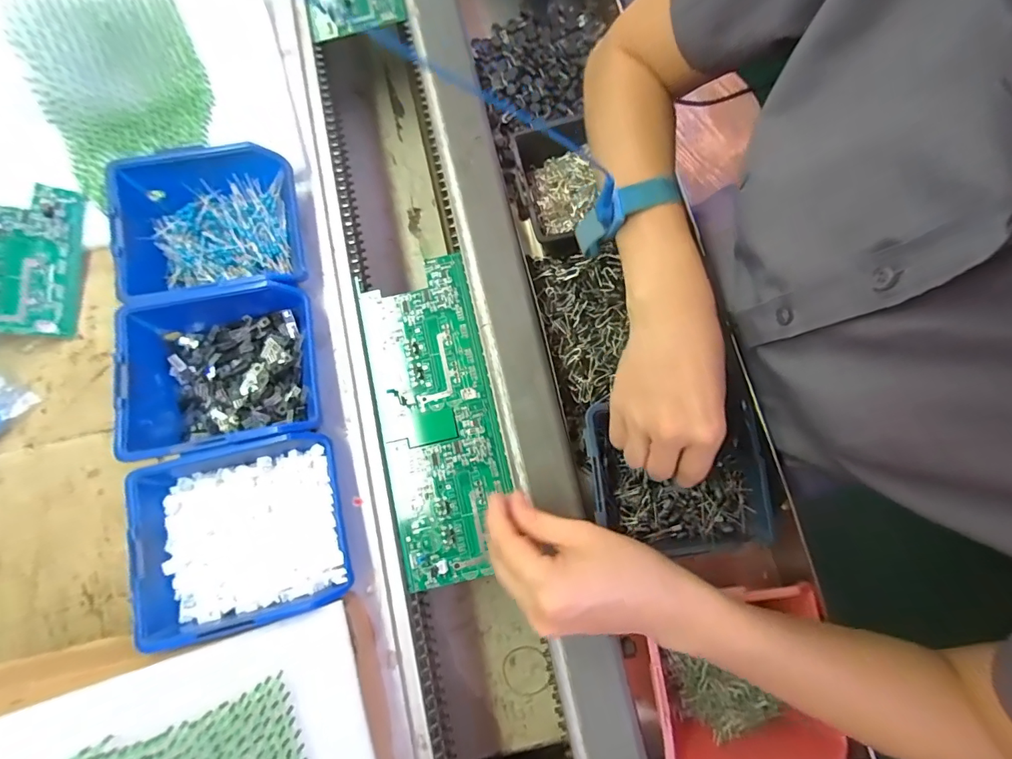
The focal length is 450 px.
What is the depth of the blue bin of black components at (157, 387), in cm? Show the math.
Edges: (114, 373), (317, 374)
Real span ~ 15.7 cm
Apparent span = sqrt((317 - 114)**2 + (374 - 373)**2) = 203 px
Distance = focal length * real span / apparent span = 450 * 15.7 / 203 = 34.8 cm
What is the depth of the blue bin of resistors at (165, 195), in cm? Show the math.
Edges: (110, 230), (297, 209)
Real span ~ 15.5 cm
Apparent span = sqrt((297 - 110)**2 + (230 - 209)**2) = 188 px
Distance = focal length * real span / apparent span = 450 * 15.5 / 188 = 37.1 cm
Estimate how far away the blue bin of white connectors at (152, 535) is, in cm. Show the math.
Edges: (129, 563), (343, 521)
Real span ~ 15.6 cm
Apparent span = sqrt((343 - 129)**2 + (563 - 521)**2) = 218 px
Distance = focal length * real span / apparent span = 450 * 15.6 / 218 = 32.2 cm
